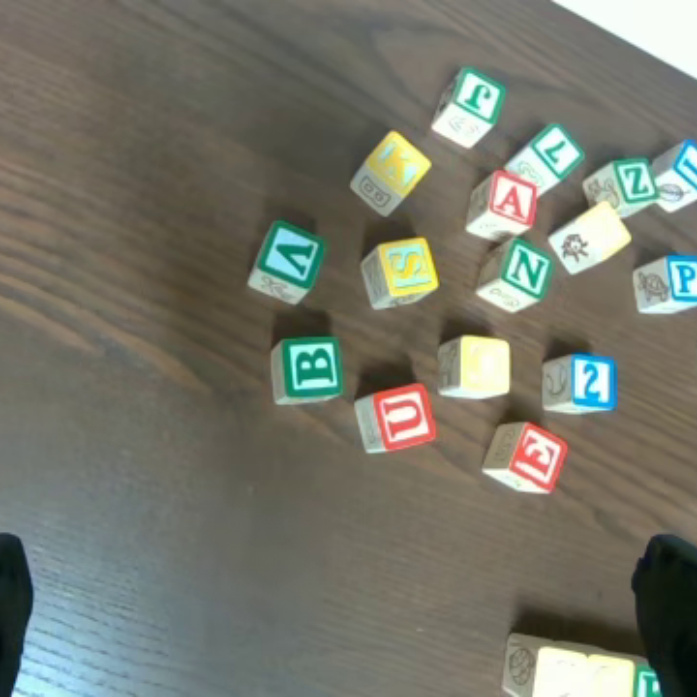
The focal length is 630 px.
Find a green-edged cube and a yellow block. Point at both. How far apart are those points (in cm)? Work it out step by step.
Green-edged cube: pixel (308, 370), depth ≈ 31.8 cm
Yellow block: pixel (397, 163), depth ≈ 35.5 cm
Difference across the image ≈ 12.6 cm
Depth difference = 35.5 - 31.8 = 3.7 cm
Straight-line distance = sqrt(difference across the image^2 + depth difference^2) = sqrt(12.6^2 + 3.7^2) = 13.1 cm
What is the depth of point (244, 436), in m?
0.33
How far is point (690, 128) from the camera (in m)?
0.47
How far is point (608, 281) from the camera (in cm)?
41.7
